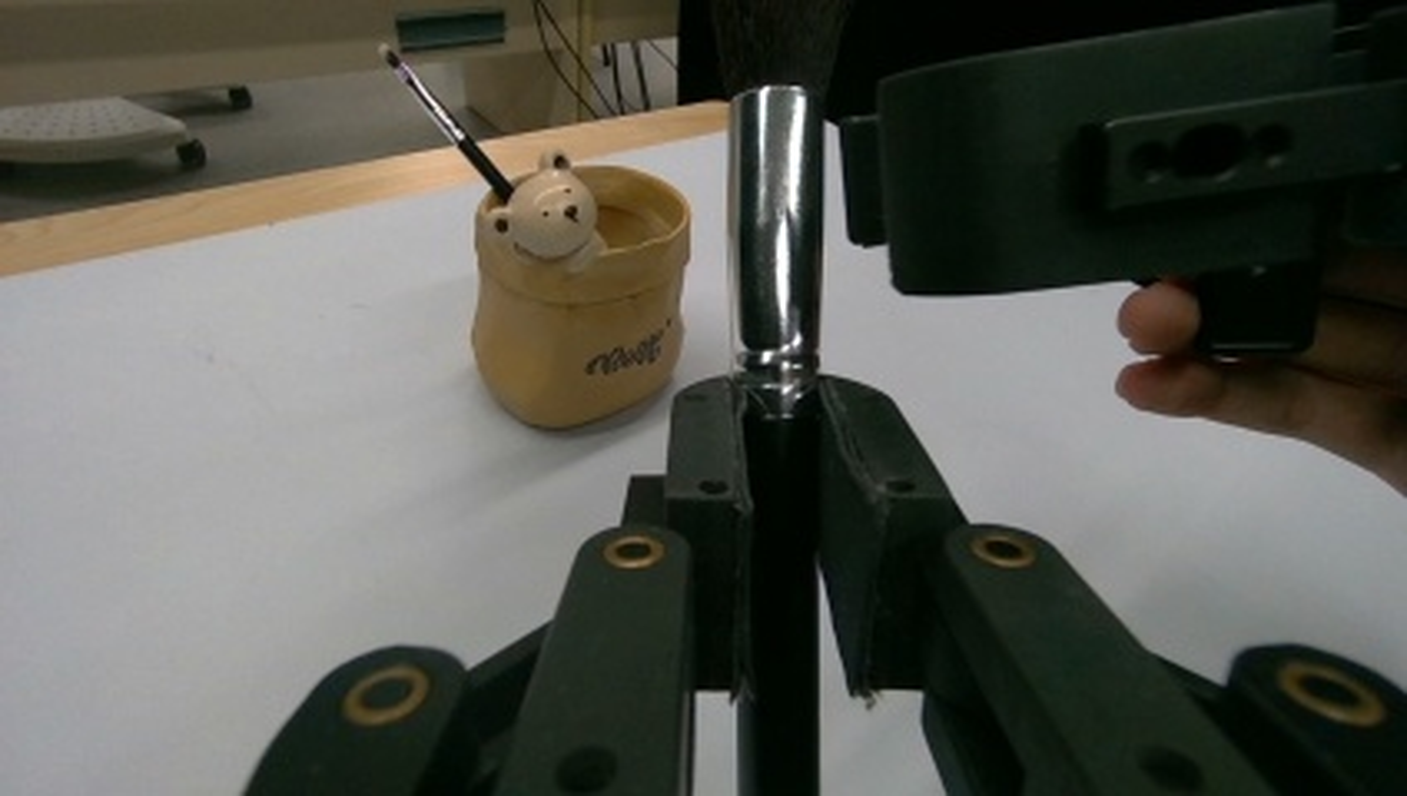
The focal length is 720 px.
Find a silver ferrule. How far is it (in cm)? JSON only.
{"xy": [778, 121], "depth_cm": 8.7}
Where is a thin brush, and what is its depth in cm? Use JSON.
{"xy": [433, 104], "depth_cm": 24.5}
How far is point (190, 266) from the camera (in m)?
0.336
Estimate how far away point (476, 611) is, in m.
0.223
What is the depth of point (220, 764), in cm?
18.3
